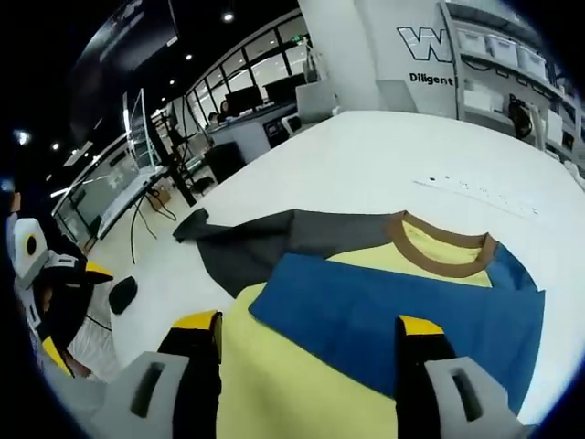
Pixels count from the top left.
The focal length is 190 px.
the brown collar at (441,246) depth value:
18 cm.
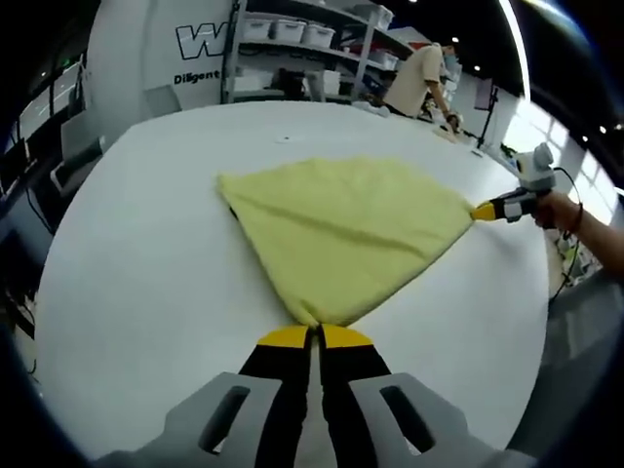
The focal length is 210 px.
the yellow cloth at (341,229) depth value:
20 cm.
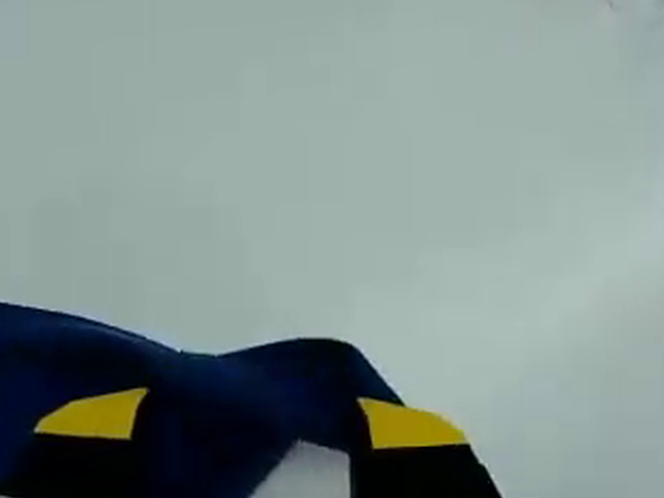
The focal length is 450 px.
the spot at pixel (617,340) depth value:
17 cm.
